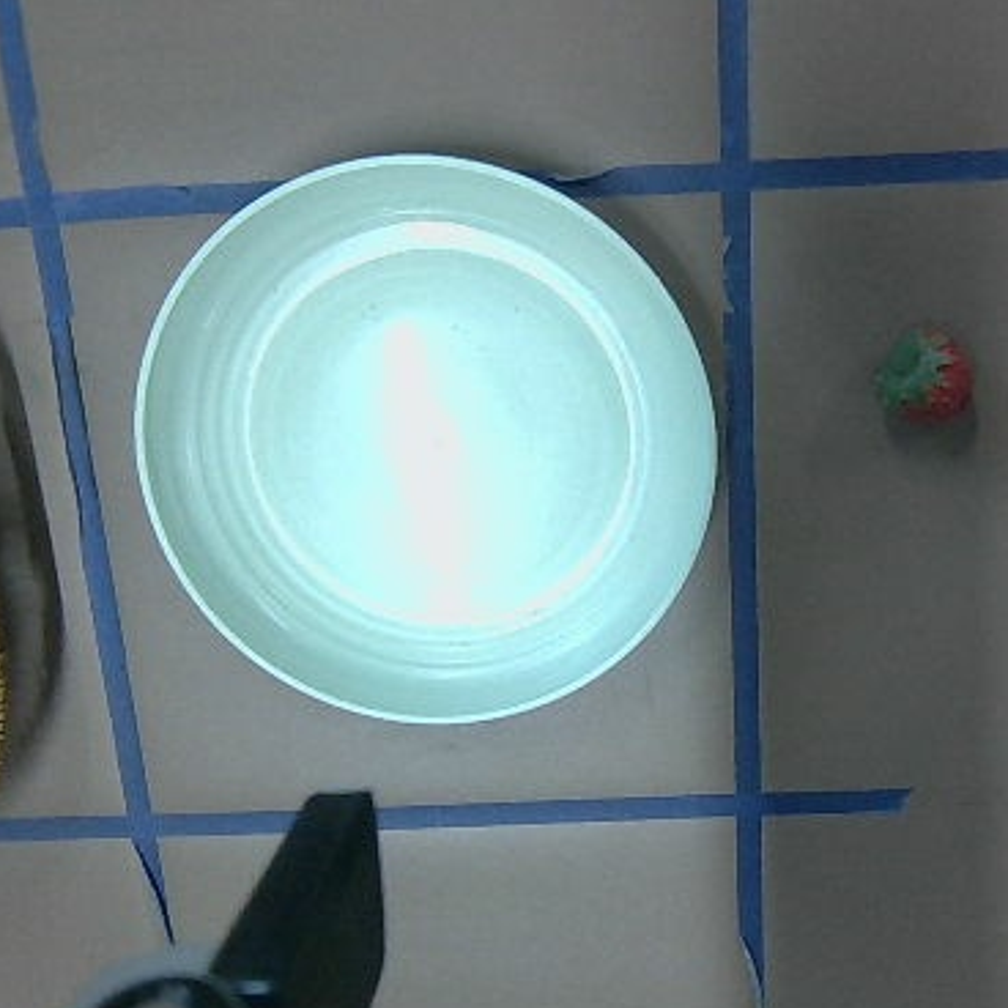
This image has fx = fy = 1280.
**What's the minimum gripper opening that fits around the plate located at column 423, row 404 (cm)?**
The estimated width of the plate located at column 423, row 404 is 19.7cm.

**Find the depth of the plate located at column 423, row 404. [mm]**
From where the picture was taken, the plate located at column 423, row 404 is about 449mm away.

